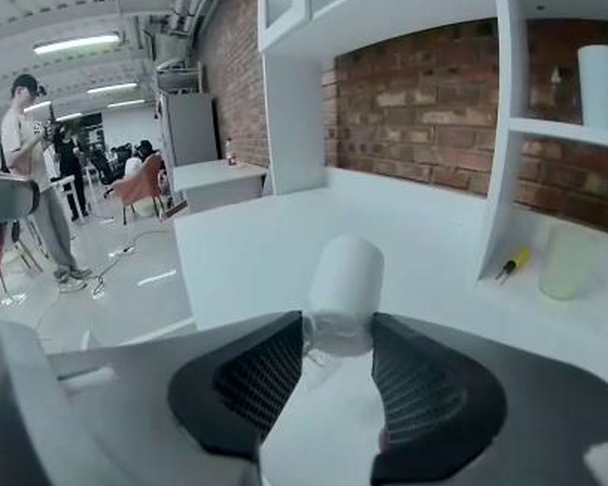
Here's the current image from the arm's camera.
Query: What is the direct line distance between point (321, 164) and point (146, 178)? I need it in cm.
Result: 308.5 centimeters
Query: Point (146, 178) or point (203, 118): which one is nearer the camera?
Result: Point (203, 118)
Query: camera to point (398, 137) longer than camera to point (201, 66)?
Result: No
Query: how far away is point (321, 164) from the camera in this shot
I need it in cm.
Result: 88.7 centimeters
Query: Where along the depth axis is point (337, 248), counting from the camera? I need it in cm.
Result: 12.3 centimeters
